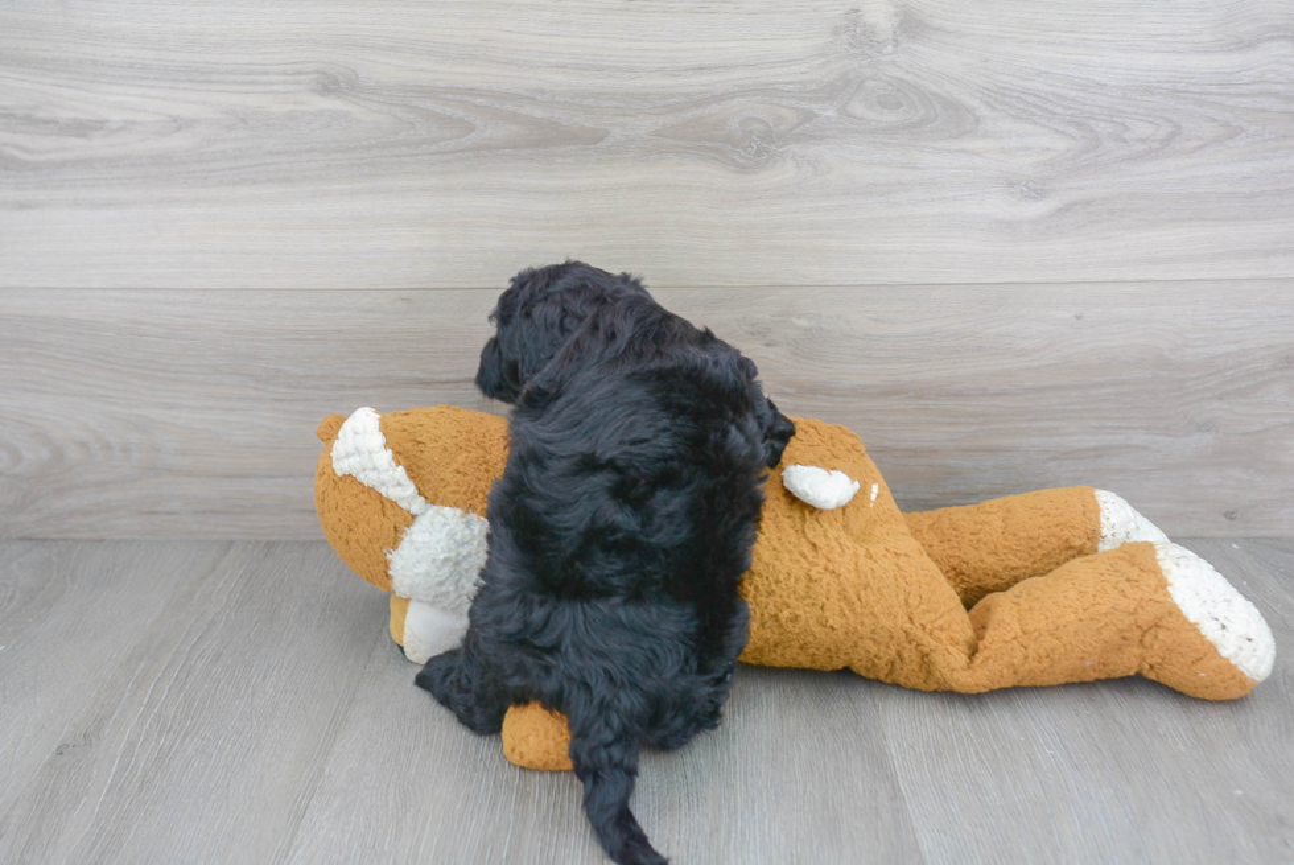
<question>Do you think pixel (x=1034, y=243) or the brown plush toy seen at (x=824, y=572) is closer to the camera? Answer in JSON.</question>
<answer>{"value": "brown plush toy seen at (x=824, y=572)"}</answer>
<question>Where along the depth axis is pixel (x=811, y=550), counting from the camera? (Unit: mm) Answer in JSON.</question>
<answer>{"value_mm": 722}</answer>
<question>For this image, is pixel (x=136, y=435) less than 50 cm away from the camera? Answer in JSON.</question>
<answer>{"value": false}</answer>
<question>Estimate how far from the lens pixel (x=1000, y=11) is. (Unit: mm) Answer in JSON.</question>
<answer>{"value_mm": 829}</answer>
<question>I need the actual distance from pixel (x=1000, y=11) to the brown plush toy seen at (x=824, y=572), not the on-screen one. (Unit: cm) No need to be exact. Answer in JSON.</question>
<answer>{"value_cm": 45}</answer>
